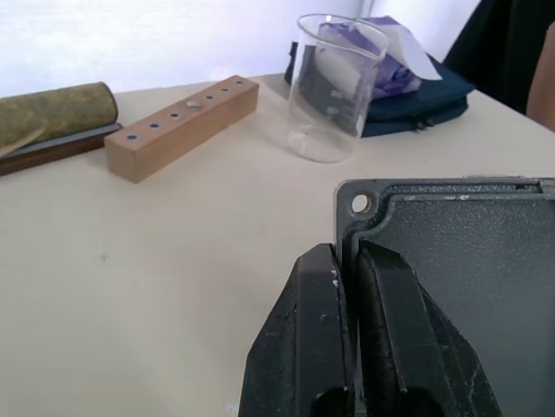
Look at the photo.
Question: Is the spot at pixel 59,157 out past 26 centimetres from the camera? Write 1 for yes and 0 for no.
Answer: 1

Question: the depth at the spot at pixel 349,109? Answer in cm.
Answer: 44.5 centimetres

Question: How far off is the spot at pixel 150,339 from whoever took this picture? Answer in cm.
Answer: 26.2 centimetres

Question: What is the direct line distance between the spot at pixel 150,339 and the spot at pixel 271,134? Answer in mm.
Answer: 290 millimetres

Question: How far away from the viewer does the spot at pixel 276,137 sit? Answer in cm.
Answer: 48.7 centimetres

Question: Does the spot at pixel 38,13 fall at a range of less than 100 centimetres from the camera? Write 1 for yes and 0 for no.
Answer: 1

